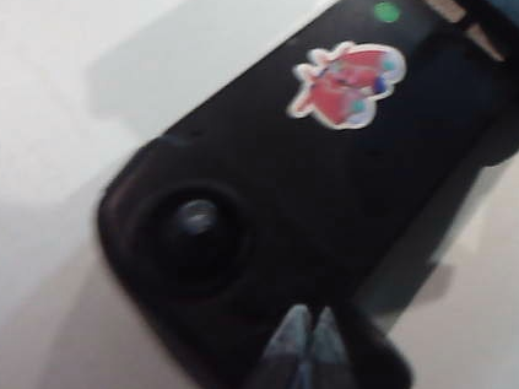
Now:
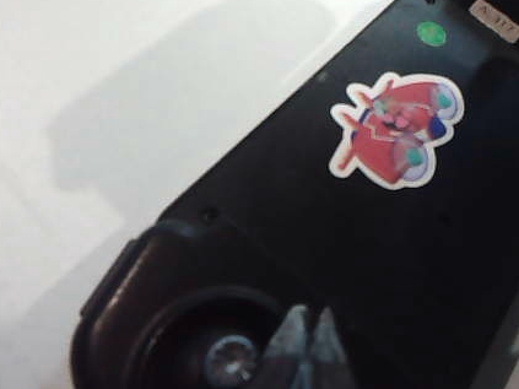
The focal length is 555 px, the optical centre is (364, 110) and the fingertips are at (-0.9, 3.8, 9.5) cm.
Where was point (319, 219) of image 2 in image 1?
[277, 145]
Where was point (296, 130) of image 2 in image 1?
[267, 81]
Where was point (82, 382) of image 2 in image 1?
[103, 227]
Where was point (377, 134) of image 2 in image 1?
[330, 87]
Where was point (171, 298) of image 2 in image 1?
[166, 184]
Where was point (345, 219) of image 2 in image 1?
[297, 146]
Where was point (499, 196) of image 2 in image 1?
[422, 140]
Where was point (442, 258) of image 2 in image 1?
[368, 180]
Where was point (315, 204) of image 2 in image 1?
[276, 135]
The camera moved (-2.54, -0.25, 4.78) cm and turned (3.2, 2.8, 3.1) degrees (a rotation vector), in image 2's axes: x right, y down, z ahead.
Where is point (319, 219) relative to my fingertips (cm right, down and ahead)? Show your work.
Match in image 1: (277, 145)
Lens distortion: small
With the camera's turn undone = (277, 145) rotated by (-3.2, -2.8, -3.1) degrees = (251, 182)
Parallax in x = 251 - 319 = -68 px
Pixels from centre = 251 - 364 = -113 px
Depth = (focal length * move right - pixels from centre * move ahead) / parallax = (555 * (-2.54) - (-113) * 4.78) / (-68) = (-1409.7 - (-540.14)) / (-68) = -869.56 / (-68) = 12.8 cm
Right of the camera = (x - centre x) * depth / focal length = (319 - 364) * 12.8 / 555 = -1.0 cm
Down from the camera = (y - centre y) * depth / focal length = (219 - 110) * 12.8 / 555 = 2.5 cm
Offset = (right, down, depth) - fingertips = (-1.0, 2.5, 12.8) - (-0.9, 3.8, 9.5) = (-0.1, -1.3, 3.3) cm
Between the fingers? no
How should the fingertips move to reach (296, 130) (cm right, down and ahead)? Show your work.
Match in image 1: (267, 81)
Lens distortion: small
With the camera's turn undone = (267, 81) rotated by (-3.2, -2.8, -3.1) degrees = (238, 118)
Parallax in x = 238 - 296 = -58 px
Pixels from centre = 238 - 364 = -126 px
Depth = (focal length * move right - pixels from centre * move ahead) / parallax = (555 * (-2.54) - (-126) * 4.78) / (-58) = (-1409.7 - (-602.28)) / (-58) = -807.42 / (-58) = 13.9 cm
Right of the camera = (x - centre x) * depth / focal length = (296 - 364) * 13.9 / 555 = -1.7 cm
Down from the camera = (y - centre y) * depth / focal length = (130 - 110) * 13.9 / 555 = 0.5 cm
Offset = (right, down, depth) - fingertips = (-1.7, 0.5, 13.9) - (-0.9, 3.8, 9.5) = (-0.8, -3.3, 4.4) cm
Between the fingers? no
